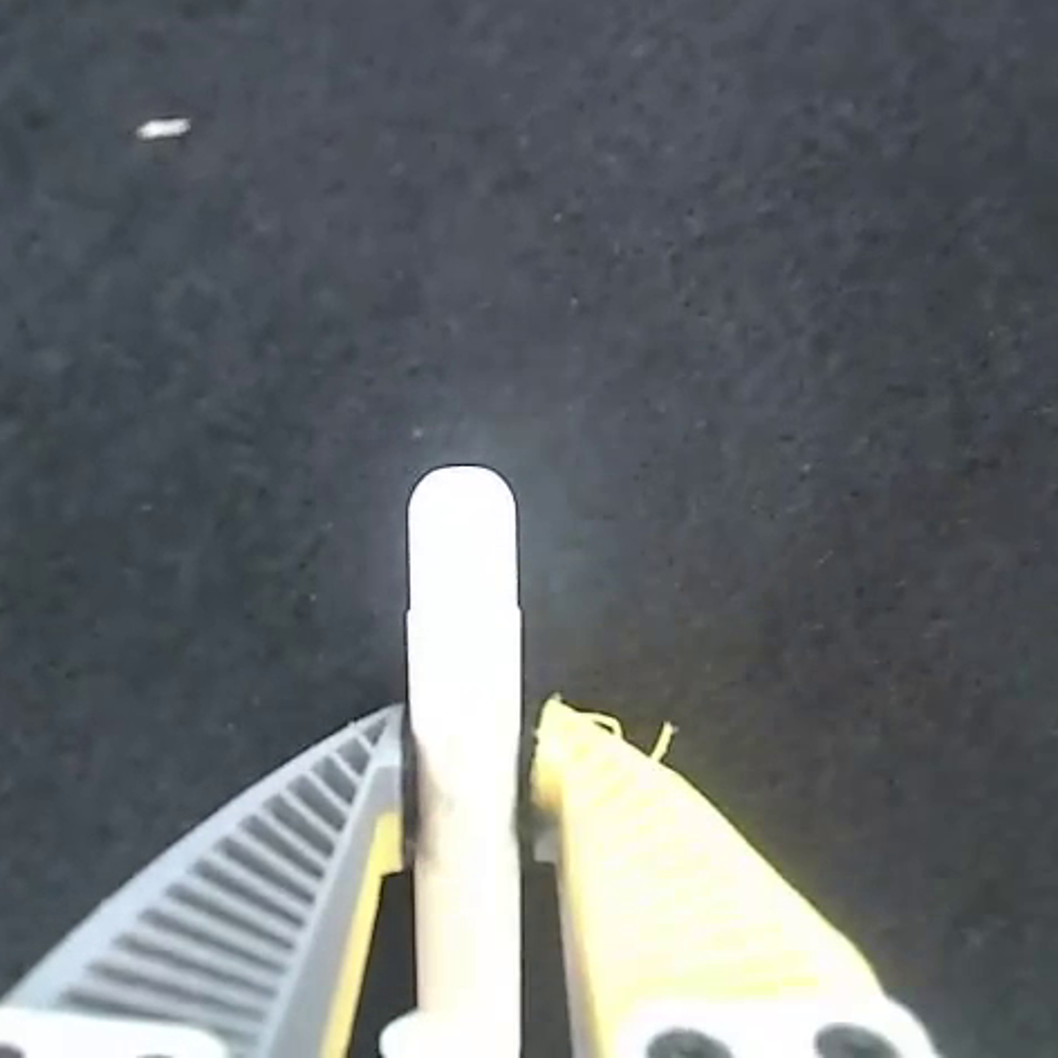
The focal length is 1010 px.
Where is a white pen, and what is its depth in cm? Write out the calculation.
Pixel: (462, 657)
Edge pixels: (415, 762), (518, 762)
Span in the image = 518 - 415 = 103 px
Physical span: about 1.3 cm
Distance from the camera = focal length * physical span / span in the image = 1010 * 1.3 / 103 = 12.7 cm
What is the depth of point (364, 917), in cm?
10.5
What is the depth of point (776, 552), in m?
0.14
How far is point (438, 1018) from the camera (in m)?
0.13
